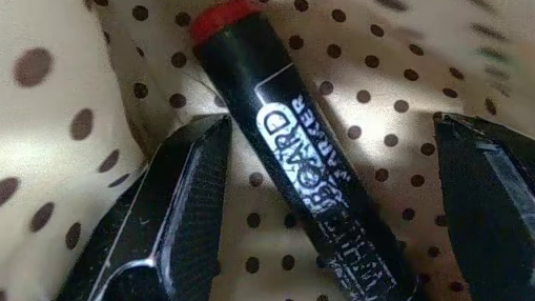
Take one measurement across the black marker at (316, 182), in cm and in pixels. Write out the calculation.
Physical size ≈ 1.6 cm
Edge pixels: (287, 200), (348, 163)
Size in the image = √((348 - 287)² + (200 - 163)²) = 71 px
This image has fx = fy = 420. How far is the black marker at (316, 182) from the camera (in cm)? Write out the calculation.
Depth = focal length × physical size / size in the image = 420 × 1.6 / 71 = 9.5 cm
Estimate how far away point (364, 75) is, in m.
0.110
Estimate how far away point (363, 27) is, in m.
0.109
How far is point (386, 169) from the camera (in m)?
0.110
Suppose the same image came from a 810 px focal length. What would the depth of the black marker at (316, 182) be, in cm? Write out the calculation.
Depth = focal length × physical size / size in the image = 810 × 1.6 / 71 = 18.3 cm
